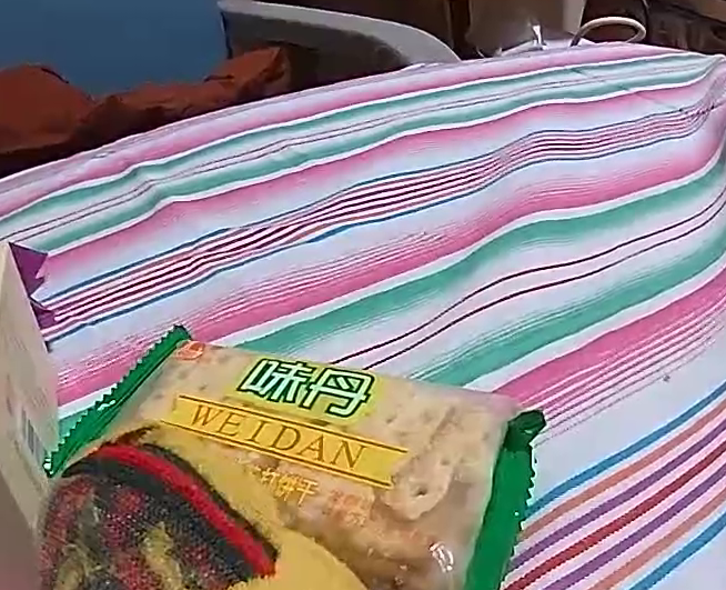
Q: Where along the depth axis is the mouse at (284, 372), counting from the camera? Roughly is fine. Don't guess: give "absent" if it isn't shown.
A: absent
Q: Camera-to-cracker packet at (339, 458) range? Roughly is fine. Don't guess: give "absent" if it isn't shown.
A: 14 cm
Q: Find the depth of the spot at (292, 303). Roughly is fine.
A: 23 cm
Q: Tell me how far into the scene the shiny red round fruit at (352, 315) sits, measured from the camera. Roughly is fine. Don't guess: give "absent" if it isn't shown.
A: absent
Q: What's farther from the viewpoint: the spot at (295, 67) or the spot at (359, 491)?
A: the spot at (295, 67)
